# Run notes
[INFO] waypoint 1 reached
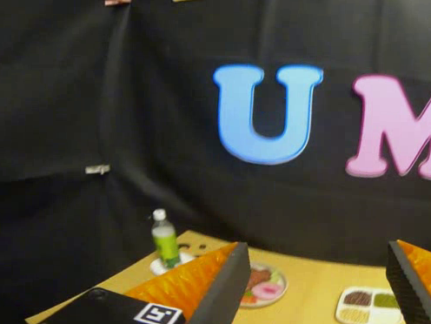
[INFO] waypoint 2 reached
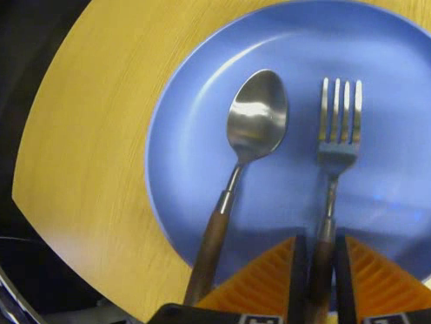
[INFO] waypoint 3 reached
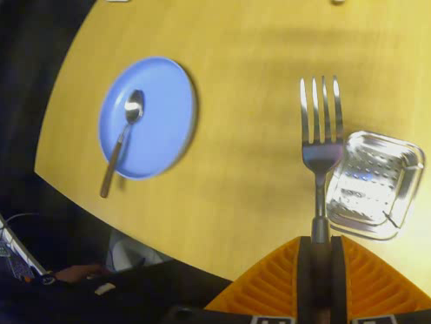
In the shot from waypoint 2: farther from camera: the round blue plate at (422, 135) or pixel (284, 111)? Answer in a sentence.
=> Between the round blue plate at (422, 135) and pixel (284, 111), the greater distance from the camera belongs to pixel (284, 111).
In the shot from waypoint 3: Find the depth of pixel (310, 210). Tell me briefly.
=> Looking through the camera, pixel (310, 210) is about 31.9 cm away.
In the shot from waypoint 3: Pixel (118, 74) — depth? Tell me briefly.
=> Pixel (118, 74) appears at a camera distance of 51.6 cm.
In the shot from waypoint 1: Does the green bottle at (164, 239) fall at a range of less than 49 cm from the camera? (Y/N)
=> N
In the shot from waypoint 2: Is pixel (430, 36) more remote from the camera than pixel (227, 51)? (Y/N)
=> N
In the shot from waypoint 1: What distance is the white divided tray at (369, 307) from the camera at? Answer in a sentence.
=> From the lens, the white divided tray at (369, 307) is about 51.6 cm away.
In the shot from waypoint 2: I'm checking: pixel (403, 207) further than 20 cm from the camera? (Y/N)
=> N
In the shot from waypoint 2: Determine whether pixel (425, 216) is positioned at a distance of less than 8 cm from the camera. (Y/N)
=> N
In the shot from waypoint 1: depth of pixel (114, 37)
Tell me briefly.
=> In camera coordinates, pixel (114, 37) has a depth of 104.5 cm.
